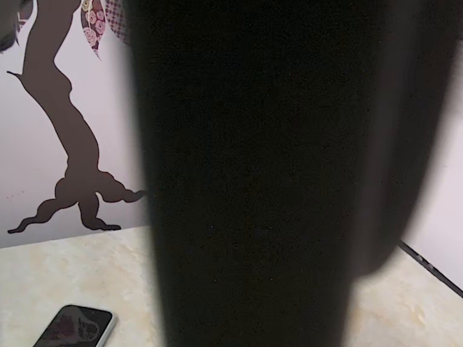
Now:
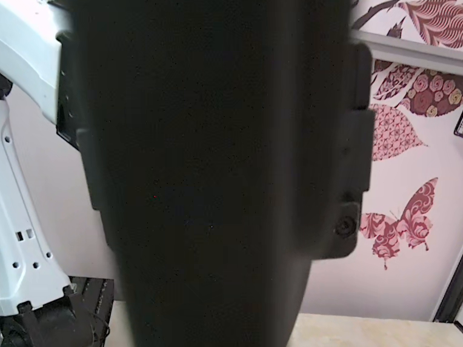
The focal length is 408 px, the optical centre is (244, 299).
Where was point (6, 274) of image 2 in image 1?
out of view
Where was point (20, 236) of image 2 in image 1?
out of view
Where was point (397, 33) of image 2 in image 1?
out of view
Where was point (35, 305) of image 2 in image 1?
out of view
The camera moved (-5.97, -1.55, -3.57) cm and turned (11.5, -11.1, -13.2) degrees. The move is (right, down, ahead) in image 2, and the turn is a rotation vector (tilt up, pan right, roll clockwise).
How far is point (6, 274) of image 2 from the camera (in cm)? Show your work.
In image 1: out of view, so can't triangulate
Estimated depth ≈ 38.7 cm
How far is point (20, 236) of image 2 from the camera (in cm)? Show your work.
In image 1: out of view, so can't triangulate
Estimated depth ≈ 39.3 cm
